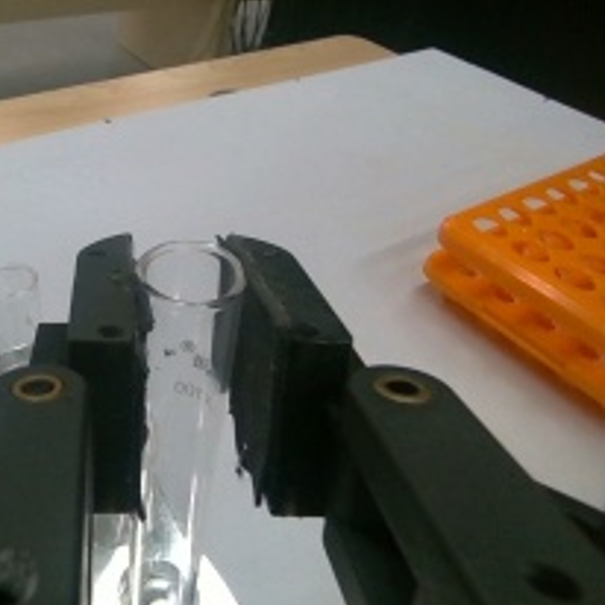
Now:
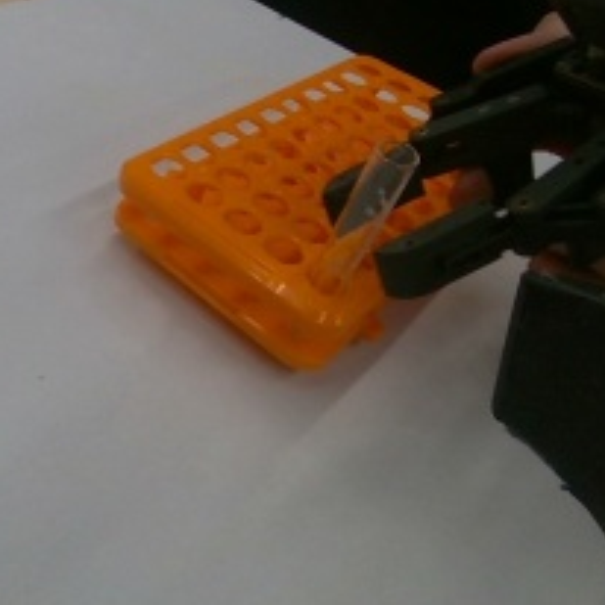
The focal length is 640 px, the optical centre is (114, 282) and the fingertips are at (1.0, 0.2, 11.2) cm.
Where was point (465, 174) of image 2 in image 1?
out of view
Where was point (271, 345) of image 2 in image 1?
out of view
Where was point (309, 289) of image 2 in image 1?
out of view
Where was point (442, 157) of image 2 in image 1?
out of view
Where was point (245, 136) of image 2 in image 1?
[555, 202]
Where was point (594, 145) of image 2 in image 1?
out of view
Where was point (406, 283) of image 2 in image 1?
out of view
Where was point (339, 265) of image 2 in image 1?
out of view
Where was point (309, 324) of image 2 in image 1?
out of view
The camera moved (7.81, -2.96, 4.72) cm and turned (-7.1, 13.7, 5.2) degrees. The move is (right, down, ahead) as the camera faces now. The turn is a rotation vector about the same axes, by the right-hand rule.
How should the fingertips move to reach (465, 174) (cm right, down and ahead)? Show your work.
In image 1: out of view, so can't triangulate
Depth ≈ 26.3 cm
Right of the camera ≈ 14.6 cm
Down from the camera ≈ -4.5 cm
From the fingertips = (right, down, depth) − fingertips = (14.6, -4.5, 26.3) − (1.0, 0.2, 11.2) = (13.6, -4.7, 15.1) cm
If I closed now, would that point be between the fingertips? no
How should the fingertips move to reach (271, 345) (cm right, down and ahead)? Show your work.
In image 1: out of view, so can't triangulate
Depth ≈ 27.5 cm
Right of the camera = (x − centre x) × depth ÷ focal length = (271 − 114) × 27.5 ÷ 640 = 6.7 cm
Down from the camera = (y − centre y) × depth ÷ focal length = (345 − 282) × 27.5 ÷ 640 = 2.7 cm
From the fingertips = (right, down, depth) − fingertips = (6.7, 2.7, 27.5) − (1.0, 0.2, 11.2) = (5.7, 2.5, 16.3) cm
If I closed now, would that point be between the fingertips? no
